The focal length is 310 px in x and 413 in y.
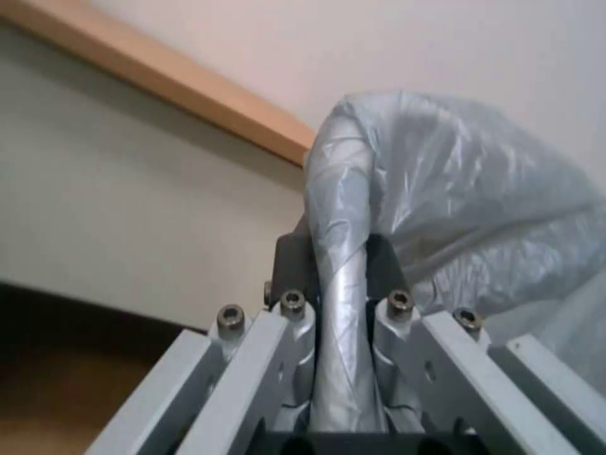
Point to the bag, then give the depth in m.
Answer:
[341, 252], 0.106 m

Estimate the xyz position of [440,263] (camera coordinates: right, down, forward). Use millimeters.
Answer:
(72, 14, 160)

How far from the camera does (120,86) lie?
20.4 centimetres

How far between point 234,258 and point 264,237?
0.029m

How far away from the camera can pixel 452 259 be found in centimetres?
16.0

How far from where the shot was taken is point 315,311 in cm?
10.3

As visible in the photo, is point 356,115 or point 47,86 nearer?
point 356,115

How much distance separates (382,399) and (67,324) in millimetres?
263

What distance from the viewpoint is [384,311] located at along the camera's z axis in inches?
3.81

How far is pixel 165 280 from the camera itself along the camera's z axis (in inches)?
10.07

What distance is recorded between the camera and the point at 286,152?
230 millimetres

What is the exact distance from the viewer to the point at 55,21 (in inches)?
6.59

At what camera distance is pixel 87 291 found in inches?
9.55

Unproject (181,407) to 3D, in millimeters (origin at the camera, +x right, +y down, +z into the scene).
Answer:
(-28, 31, 71)

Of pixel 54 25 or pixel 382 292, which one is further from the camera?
pixel 54 25

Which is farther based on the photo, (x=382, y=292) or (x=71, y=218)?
(x=71, y=218)

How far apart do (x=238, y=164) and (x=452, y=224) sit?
155 mm

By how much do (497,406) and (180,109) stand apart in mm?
218
